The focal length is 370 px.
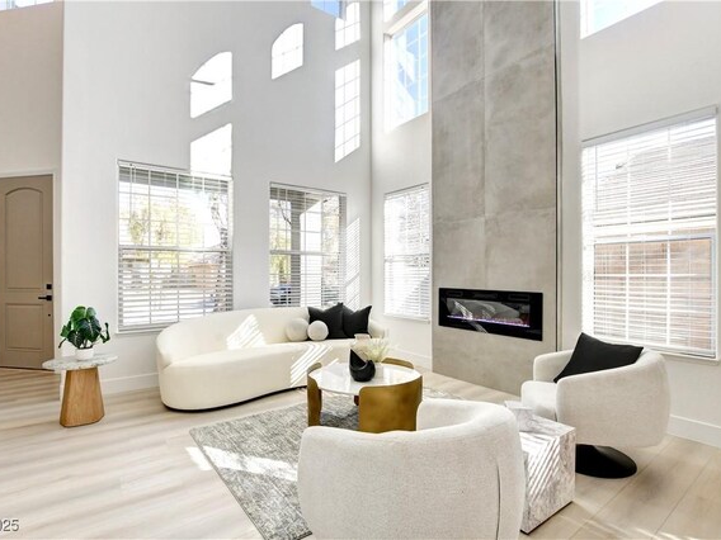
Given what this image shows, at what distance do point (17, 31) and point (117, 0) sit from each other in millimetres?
1983

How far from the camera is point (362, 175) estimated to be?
19.6 ft

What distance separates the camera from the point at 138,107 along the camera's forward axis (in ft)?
13.2

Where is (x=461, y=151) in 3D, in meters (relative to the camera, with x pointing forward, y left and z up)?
(4.47, -1.22, 1.44)

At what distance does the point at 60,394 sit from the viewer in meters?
3.81

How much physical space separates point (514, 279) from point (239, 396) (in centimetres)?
305

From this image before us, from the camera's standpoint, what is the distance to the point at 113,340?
153 inches

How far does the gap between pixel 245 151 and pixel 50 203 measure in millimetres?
2659

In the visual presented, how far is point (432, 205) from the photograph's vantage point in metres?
4.90

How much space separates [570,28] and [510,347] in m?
3.23

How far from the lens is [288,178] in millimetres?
5143

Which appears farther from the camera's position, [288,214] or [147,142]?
[288,214]

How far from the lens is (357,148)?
5934 millimetres

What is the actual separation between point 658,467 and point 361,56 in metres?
6.25

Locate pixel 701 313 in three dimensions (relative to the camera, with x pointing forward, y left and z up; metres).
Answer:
(2.84, -2.59, -0.33)

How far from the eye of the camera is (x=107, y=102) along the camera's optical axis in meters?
3.85

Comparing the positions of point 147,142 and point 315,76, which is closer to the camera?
point 147,142

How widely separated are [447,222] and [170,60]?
3826 mm

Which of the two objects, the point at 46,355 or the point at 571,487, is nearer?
the point at 571,487

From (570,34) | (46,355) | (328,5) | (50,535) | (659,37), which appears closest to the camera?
(50,535)

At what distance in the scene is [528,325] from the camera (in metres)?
3.81

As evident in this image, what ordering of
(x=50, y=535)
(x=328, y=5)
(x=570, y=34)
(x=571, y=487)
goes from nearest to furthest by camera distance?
(x=50, y=535) → (x=571, y=487) → (x=570, y=34) → (x=328, y=5)

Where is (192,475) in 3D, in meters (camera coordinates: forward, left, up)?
(2.31, 1.07, -1.31)
